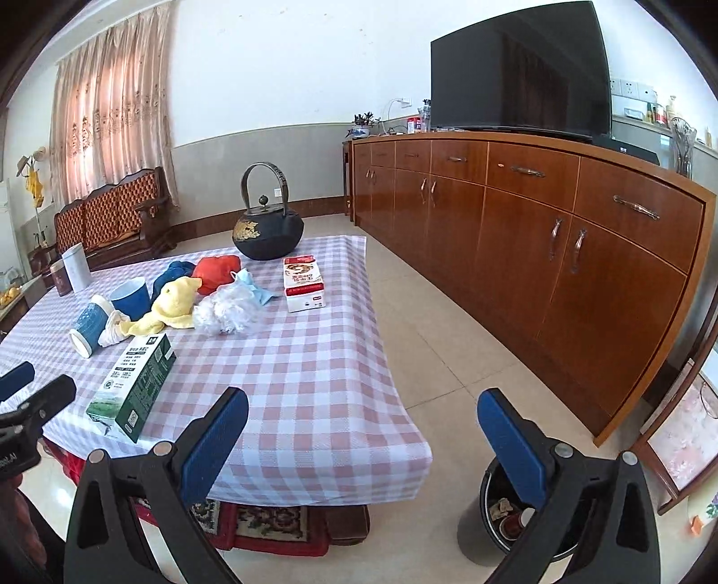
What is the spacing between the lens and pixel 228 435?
0.085m

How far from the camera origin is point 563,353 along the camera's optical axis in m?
0.684

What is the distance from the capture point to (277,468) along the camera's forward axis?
0.183 metres

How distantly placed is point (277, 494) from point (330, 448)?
0.297 feet

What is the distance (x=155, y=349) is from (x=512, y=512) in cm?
66.2

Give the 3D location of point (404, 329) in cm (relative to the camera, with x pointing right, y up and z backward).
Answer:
(16.5, -7.6, -107.8)

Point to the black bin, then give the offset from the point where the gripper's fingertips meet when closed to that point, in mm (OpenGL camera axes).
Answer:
(498, 517), offset (272, -379, -255)

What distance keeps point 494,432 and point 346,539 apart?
448 mm

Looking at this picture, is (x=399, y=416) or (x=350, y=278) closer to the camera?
(x=399, y=416)

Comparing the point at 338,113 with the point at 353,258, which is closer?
the point at 353,258

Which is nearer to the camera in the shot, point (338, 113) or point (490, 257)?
point (490, 257)

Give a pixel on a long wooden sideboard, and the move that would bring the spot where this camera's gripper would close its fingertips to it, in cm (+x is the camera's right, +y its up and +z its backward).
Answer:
(539, 234), offset (54.2, 26.8, -56.9)

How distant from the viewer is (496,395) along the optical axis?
9.4 centimetres

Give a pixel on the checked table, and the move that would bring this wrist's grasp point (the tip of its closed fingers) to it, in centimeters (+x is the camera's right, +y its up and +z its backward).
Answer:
[314,360], offset (-4.9, -1.4, -14.4)

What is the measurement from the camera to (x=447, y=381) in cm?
83.4

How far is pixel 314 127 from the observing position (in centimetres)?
222.4

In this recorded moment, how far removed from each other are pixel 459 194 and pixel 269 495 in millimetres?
1144

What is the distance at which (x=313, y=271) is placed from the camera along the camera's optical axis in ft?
1.252

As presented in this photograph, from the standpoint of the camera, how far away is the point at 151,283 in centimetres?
47.3

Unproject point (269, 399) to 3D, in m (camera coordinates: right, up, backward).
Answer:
(-0.083, -0.081, -0.229)
